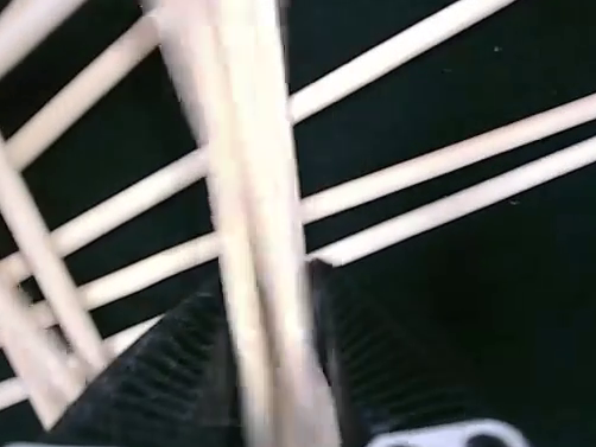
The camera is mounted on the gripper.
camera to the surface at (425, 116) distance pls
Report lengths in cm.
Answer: The camera is 12.5 centimeters from the surface at (425, 116).
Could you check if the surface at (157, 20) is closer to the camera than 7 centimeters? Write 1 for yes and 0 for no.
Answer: 0
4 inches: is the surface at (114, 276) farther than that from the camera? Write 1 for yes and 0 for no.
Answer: 1
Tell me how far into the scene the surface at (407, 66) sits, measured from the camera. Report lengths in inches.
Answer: Close to 4.8 inches.
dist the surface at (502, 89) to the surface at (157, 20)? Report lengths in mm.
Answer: 80 millimeters
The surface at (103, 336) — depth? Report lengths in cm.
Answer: About 12.5 centimeters from the camera.
